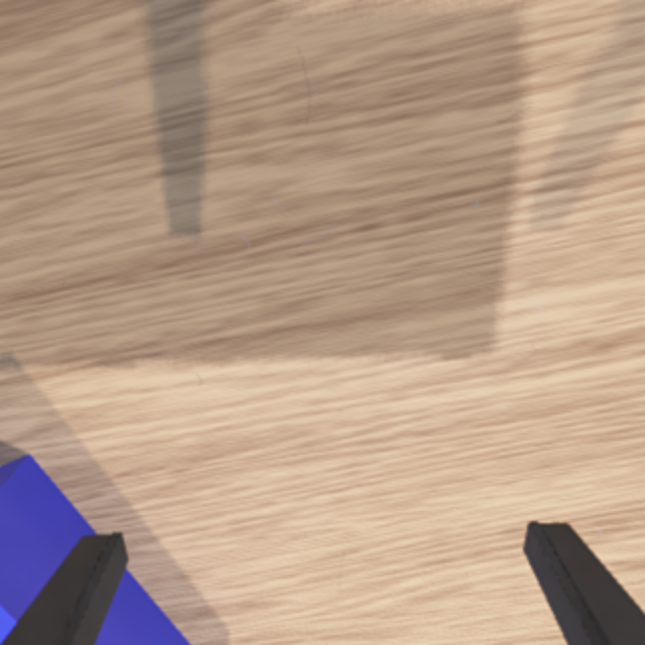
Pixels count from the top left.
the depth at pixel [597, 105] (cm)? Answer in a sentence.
In this image, the depth of pixel [597, 105] is roughly 14 cm.

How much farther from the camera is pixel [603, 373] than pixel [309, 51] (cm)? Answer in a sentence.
Along the optical axis, pixel [603, 373] is offset behind pixel [309, 51] by 4 cm.

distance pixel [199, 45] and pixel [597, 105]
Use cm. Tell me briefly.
Straight-line distance, pixel [199, 45] to pixel [597, 105]: 11 cm.

